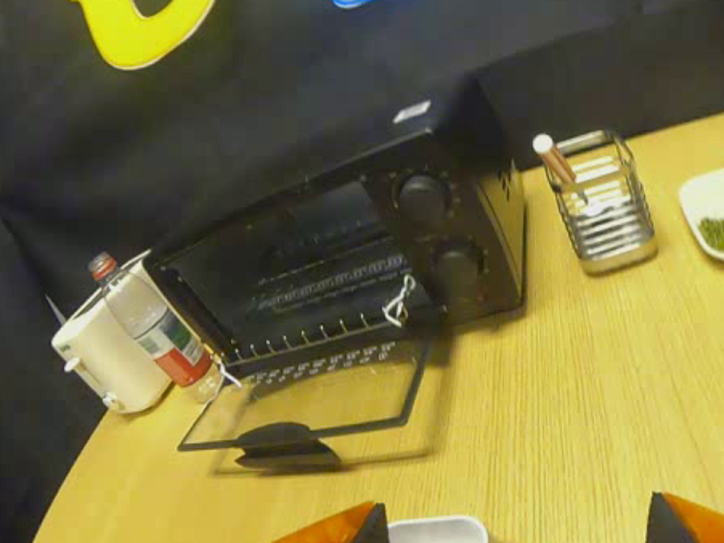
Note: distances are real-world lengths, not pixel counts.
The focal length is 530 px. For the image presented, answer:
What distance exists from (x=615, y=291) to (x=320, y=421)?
10.83 inches

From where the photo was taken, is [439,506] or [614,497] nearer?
[614,497]

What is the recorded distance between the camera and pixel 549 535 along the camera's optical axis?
0.230m

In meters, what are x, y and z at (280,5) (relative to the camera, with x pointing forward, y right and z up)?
(0.667, -0.148, 0.436)

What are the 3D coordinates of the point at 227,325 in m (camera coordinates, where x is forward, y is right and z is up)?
(0.548, -0.149, -0.063)

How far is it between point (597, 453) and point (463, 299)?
19.9 cm

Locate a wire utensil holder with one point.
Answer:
[607,196]

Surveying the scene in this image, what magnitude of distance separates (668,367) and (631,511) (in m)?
0.117

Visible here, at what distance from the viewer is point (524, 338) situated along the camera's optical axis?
0.394 meters

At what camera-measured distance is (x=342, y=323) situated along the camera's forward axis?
0.464 meters

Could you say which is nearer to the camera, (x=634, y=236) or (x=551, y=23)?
(x=634, y=236)

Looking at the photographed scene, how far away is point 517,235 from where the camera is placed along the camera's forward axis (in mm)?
456

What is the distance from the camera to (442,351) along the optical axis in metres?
0.439

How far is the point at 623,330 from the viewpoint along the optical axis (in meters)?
0.335

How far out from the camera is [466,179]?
37.0 cm

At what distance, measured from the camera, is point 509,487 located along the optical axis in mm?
275

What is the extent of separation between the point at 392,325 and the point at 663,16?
55.3 cm

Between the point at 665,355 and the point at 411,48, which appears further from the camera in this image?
the point at 411,48
